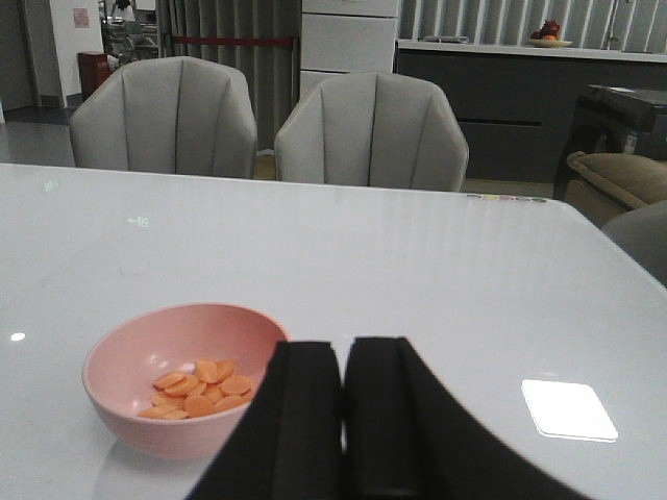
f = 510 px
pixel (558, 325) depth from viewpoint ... 19.8 in.
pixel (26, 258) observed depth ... 22.9 in.
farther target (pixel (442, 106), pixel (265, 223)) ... Pixel (442, 106).
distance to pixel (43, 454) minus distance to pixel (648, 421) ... -2.2 in.
